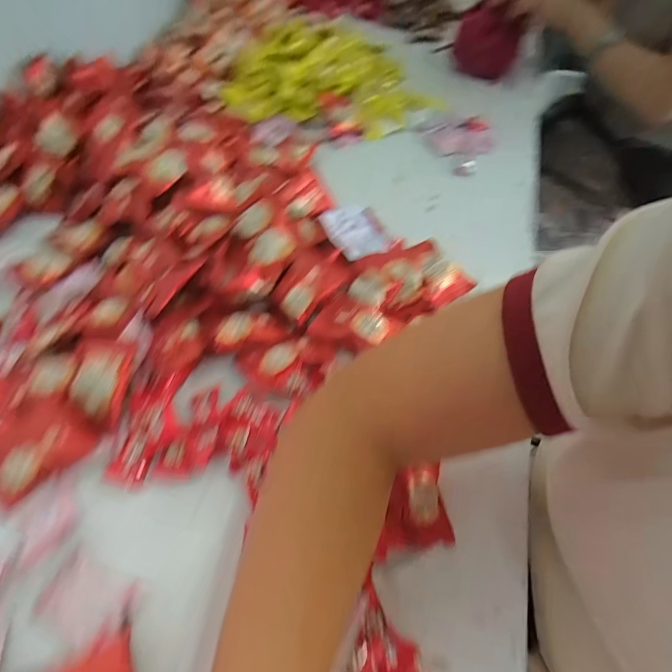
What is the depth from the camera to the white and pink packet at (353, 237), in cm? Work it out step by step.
Edges: (317, 218), (399, 240)
Actual span parallel to the image plane ≈ 9.3 cm
Span in the image = √((399 − 317)² + (240 − 218)²) = 85 px
Focal length ≈ 390 px
Depth = focal length × actual span / span in the image = 390 × 9.3 / 85 = 42.7 cm
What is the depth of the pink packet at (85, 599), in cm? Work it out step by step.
Edges: (113, 573), (64, 641)
Actual span parallel to the image plane ≈ 5.3 cm
Span in the image = √((113 − 64)² + (641 − 573)²) = 84 px
Depth = focal length × actual span / span in the image = 390 × 5.3 / 84 = 24.6 cm
